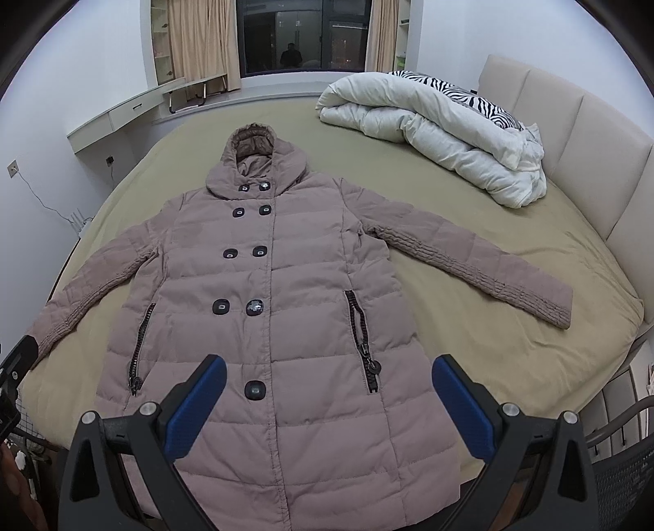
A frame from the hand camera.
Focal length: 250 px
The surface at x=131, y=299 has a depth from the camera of 33.6 centimeters.
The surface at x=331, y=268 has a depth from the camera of 38.4 centimeters.
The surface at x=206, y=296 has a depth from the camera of 34.4 centimeters.
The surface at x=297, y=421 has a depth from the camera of 24.9 centimeters.
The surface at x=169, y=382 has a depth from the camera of 26.1 centimeters.
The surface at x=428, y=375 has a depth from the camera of 28.7 centimeters.
